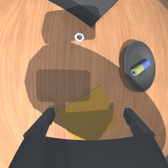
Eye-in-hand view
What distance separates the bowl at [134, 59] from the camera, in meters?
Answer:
Its depth is about 0.155 meters.
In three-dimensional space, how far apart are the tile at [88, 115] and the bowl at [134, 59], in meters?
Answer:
It's about 0.132 meters.
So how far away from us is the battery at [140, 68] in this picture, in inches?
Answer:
Roughly 5.6 inches from the viewpoint.
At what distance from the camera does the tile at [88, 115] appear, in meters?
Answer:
Maybe 0.140 meters.
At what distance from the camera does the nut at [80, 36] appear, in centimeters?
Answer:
Depth: 12.5 centimeters.
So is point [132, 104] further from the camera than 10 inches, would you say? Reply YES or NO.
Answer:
NO
